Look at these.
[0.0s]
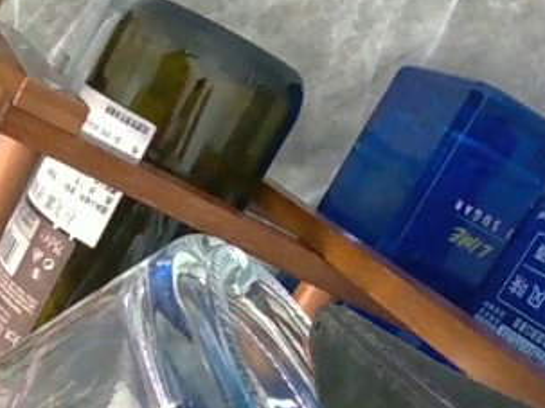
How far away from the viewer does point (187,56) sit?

Close to 261 mm.

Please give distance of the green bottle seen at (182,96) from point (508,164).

~124 mm

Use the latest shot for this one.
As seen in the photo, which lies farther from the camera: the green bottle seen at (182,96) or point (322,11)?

Probably point (322,11).

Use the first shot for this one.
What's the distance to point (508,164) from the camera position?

Somewhere near 306 mm.

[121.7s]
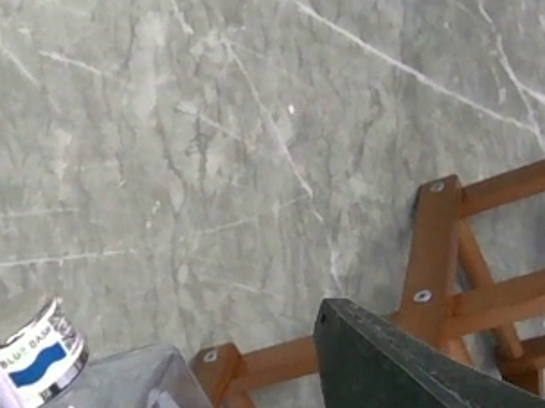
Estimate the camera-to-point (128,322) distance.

Approximately 376 mm.

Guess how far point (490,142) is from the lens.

Estimated at 476 mm.

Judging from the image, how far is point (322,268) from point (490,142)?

Looks like 127 mm.

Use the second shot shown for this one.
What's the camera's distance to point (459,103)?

It's roughly 464 mm from the lens.

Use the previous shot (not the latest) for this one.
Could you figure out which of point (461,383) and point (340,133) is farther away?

Point (340,133) is further away.

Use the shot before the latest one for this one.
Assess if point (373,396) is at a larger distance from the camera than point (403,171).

no

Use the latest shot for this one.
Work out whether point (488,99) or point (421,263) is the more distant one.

Point (488,99) is the more distant one.

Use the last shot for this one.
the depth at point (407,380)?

106 mm from the camera.

